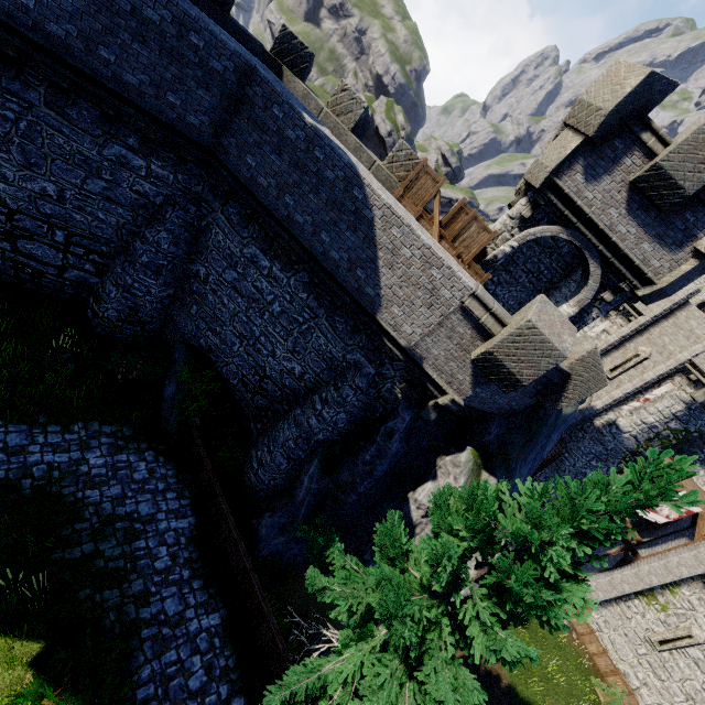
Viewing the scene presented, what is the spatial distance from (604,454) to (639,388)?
4992 mm

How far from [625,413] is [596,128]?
62.4 feet

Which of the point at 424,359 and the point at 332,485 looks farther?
the point at 332,485

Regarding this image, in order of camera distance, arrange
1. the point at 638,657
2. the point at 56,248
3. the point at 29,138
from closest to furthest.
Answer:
the point at 29,138 < the point at 56,248 < the point at 638,657

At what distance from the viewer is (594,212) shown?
1114 centimetres

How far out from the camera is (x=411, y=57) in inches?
2970

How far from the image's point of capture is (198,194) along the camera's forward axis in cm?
1167

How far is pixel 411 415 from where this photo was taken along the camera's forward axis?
36.8 ft

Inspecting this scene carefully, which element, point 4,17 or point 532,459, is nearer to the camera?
point 4,17

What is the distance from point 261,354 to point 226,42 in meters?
8.91

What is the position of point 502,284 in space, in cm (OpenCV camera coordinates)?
(721, -325, 1691)

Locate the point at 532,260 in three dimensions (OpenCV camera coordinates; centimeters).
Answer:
(823, -420, 1611)

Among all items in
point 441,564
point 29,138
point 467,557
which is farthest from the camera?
point 29,138

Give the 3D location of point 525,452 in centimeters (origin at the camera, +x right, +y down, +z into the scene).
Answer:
(646, 371, 1312)

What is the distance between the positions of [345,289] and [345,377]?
121 inches

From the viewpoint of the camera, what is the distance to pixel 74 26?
26.2 ft

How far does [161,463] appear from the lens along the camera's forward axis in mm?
11812

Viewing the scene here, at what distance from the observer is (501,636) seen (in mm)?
6117

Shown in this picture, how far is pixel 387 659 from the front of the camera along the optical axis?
23.3ft

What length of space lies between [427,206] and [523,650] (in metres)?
69.0

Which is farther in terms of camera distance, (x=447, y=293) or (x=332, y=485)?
(x=332, y=485)

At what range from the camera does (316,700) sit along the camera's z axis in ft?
24.6

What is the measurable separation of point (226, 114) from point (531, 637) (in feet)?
87.2
